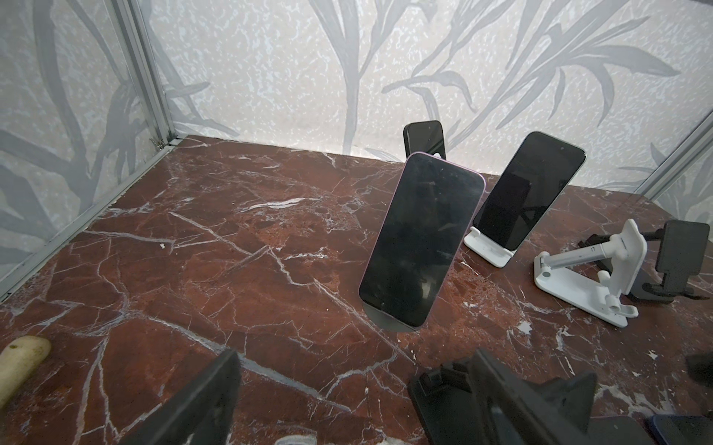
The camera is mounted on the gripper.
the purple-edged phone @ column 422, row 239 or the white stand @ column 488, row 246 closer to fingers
The purple-edged phone.
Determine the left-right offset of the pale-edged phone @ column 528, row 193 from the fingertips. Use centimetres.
Right: 23.7 centimetres.
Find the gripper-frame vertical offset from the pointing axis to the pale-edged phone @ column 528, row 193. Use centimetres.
Down: 3.4 centimetres.
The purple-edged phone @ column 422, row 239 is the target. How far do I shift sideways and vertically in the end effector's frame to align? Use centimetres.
Right: 6.2 centimetres, down: 2.9 centimetres.
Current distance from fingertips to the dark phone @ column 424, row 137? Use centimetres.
27.9 centimetres.
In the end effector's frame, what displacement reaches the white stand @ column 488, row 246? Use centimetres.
Right: 20.6 centimetres, down: 11.9 centimetres, forward: 26.5 centimetres.
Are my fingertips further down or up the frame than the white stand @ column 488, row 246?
Down.
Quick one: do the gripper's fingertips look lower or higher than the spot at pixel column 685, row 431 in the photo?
Higher.
